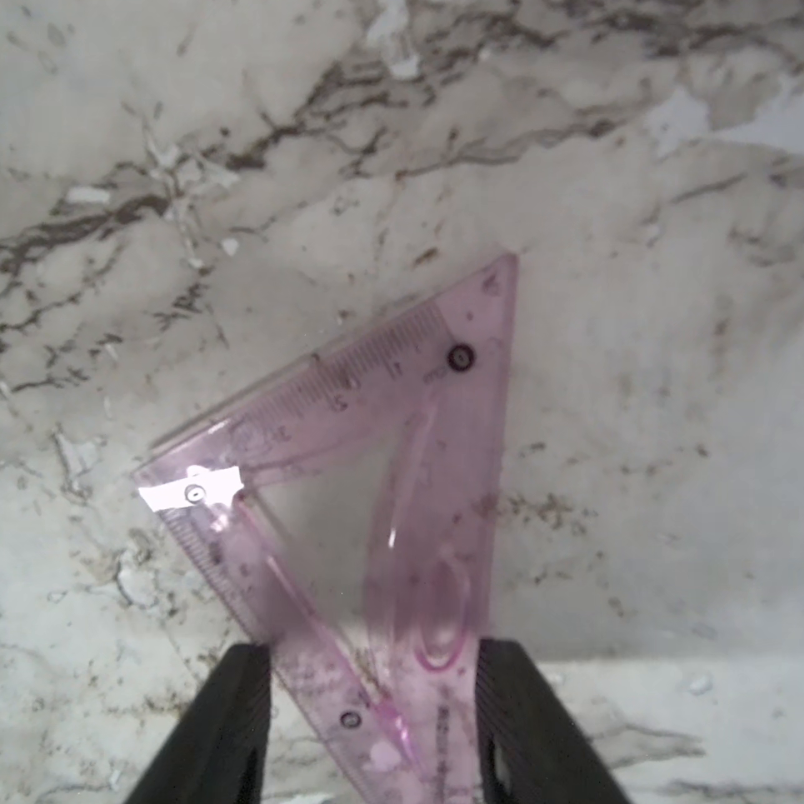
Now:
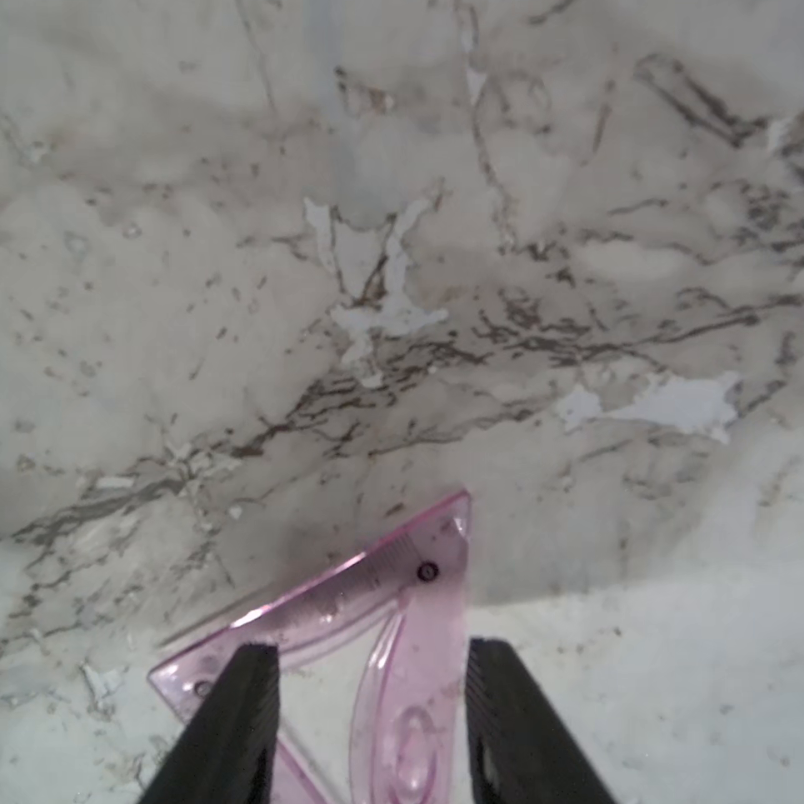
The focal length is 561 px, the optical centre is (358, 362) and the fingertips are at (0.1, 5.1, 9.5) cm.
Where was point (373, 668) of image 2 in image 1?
[391, 474]
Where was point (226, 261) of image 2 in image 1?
out of view
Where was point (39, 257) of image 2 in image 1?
out of view
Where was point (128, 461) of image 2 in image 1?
[104, 166]
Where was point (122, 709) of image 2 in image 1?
[99, 492]
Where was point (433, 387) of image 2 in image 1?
[484, 81]
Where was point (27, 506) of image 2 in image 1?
out of view
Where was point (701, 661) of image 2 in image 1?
out of view
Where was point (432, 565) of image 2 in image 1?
[467, 349]
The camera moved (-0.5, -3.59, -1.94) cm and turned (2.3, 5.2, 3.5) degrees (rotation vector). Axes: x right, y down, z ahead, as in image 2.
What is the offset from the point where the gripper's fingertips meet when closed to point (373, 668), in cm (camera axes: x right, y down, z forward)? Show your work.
Same point in image 1: (391, 474)
Lens distortion: small
Corrected for the turn = (391, 474) rotated by (-2.3, -5.2, -3.5) degrees = (348, 497)
Shift in y = 497 - 668 = -171 px
Pixels from centre = 497 - 362 = 135 px
Depth = (focal length * move down - pixels from centre * move ahead) / shift = (561 * (-3.59) - 135 * (-1.94)) / (-171) = (-2013.99 - (-261.9)) / (-171) = -1752.09 / (-171) = 10.2 cm
Right of the camera ≈ 0.3 cm
Down from the camera ≈ 5.2 cm
Offset = (right, down, depth) - fingertips = (0.3, 5.2, 10.2) - (0.1, 5.1, 9.5) = (0.2, 0.1, 0.7) cm
Between the fingers? maybe
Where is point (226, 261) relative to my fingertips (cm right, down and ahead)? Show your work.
Same point in image 1: out of view, so can't triangulate
Depth ≈ 8.8 cm
Right of the camera = (x - centre x) * depth / focal length = (226 - 358) * 8.8 / 561 = -2.1 cm
Down from the camera = (y - centre y) * depth / focal length = (261 - 362) * 8.8 / 561 = -1.6 cm
Offset = (right, down, depth) - fingertips = (-2.1, -1.6, 8.8) - (0.1, 5.1, 9.5) = (-2.2, -6.7, -0.7) cm
Between the fingers? no
